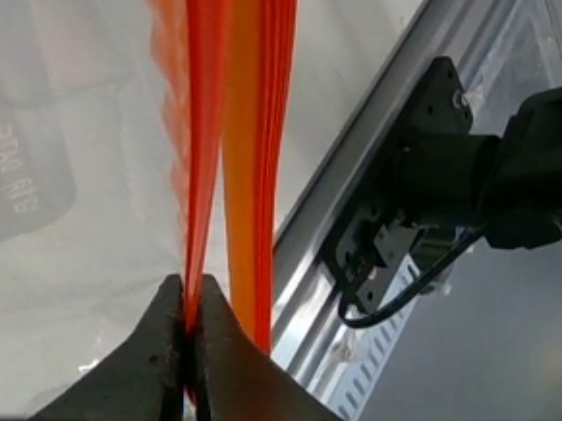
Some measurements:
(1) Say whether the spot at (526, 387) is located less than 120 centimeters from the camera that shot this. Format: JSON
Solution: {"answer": true}
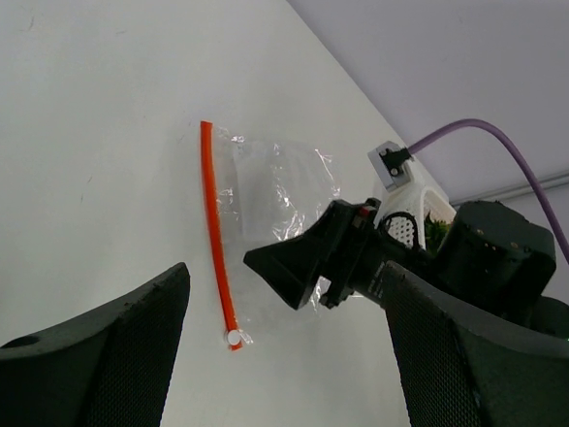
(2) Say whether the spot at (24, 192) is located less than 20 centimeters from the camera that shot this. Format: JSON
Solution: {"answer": false}
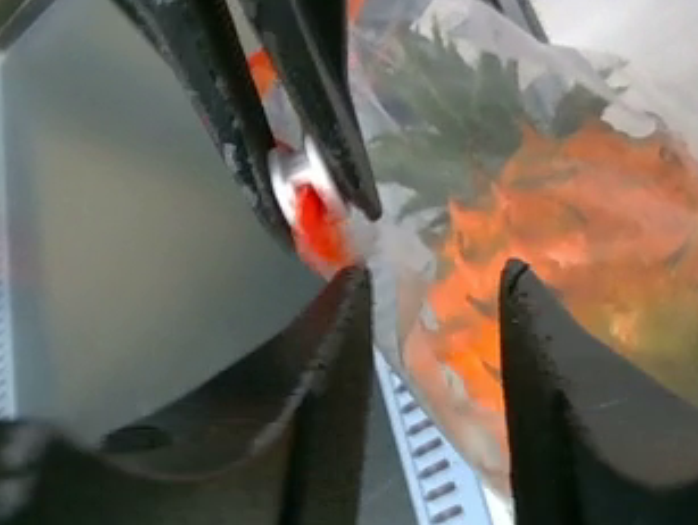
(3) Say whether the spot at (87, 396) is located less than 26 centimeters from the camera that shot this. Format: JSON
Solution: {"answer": false}
